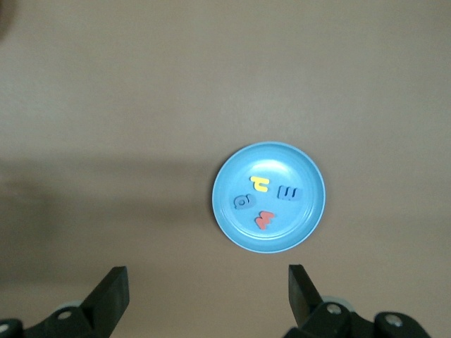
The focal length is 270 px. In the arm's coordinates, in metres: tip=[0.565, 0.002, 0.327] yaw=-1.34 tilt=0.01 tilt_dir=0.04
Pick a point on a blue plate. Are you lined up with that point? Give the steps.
Blue plate: at (270, 189)
Going straight down, the gripper lands at: (218, 185)
Offset right in the picture ~ 0.092 m
Offset up in the picture ~ -0.012 m
Picture right, in the arm's axes = (cos(yaw), sin(yaw)) = (cos(-1.34), sin(-1.34)) = (0.229, -0.973)
Picture up, in the arm's axes = (-sin(yaw), cos(yaw)) = (0.973, 0.229)
Move = offset right * picture right + offset up * picture up = 0.092 * (0.229, -0.973) + (-0.012) * (0.973, 0.229) = (0.009, -0.092) m
Target = tip + move = (0.565, 0.002) + (0.009, -0.092) = (0.574, -0.090) m
Length of the move = sqrt(0.009**2 + (-0.092)**2) = 0.092 m
Lined up (within 0.02 m)? 0.092 >= 0.02, so no
